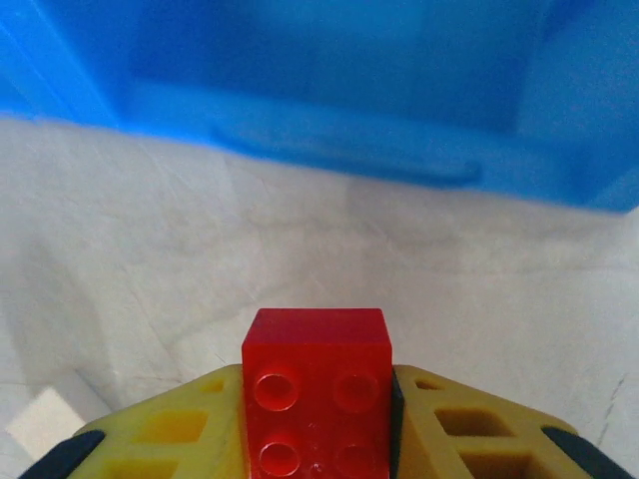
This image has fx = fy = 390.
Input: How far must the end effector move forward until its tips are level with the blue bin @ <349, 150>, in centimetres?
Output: 3.7 centimetres
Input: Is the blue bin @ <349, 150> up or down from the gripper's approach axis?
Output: up
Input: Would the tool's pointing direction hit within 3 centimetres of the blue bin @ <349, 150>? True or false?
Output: false
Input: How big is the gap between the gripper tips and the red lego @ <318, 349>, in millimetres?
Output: 17 millimetres
